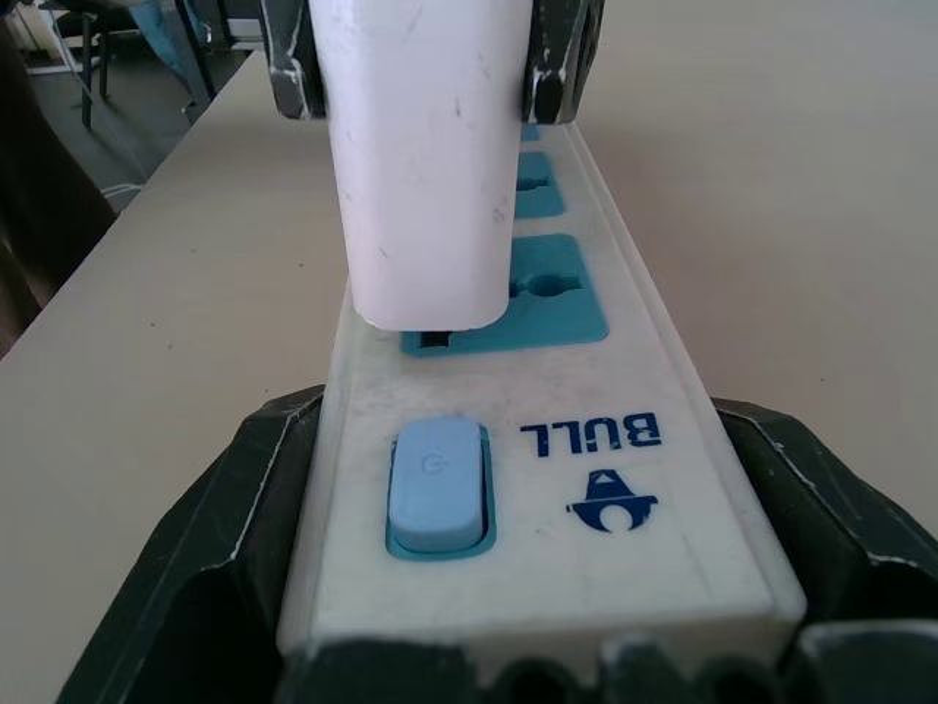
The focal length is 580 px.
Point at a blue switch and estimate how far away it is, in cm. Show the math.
Pixel: (437, 486)
Endpoints: (436, 418), (436, 552)
Size in the image = 552 - 418 = 134 px
Real size ~ 1.7 cm
Distance = focal length * real size / size in the image = 580 * 1.7 / 134 = 7.4 cm
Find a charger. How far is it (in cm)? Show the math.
Pixel: (425, 160)
Endpoints: (334, 165), (516, 165)
Size in the image = 516 - 334 = 182 px
Real size ~ 2.2 cm
Distance = focal length * real size / size in the image = 580 * 2.2 / 182 = 7.0 cm
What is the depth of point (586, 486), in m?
0.069
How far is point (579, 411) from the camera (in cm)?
7.7
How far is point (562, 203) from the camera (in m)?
0.119
